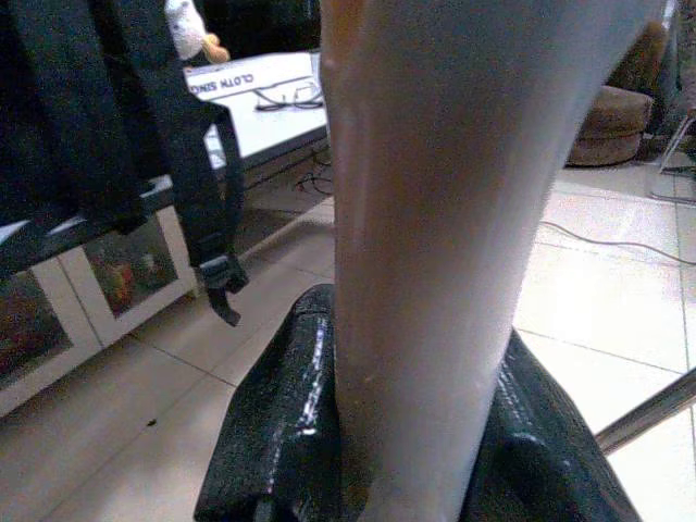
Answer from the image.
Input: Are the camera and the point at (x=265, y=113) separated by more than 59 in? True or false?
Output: False.
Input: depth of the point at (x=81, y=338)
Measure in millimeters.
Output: I'd say 1081 mm.
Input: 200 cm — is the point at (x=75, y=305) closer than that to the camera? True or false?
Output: True.
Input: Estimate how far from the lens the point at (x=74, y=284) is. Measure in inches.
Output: 40.7 in, roughly.
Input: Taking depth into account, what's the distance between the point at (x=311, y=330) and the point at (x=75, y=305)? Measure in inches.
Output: Around 46.4 in, point to point.
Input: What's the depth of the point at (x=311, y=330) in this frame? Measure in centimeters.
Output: 7.0 cm or so.
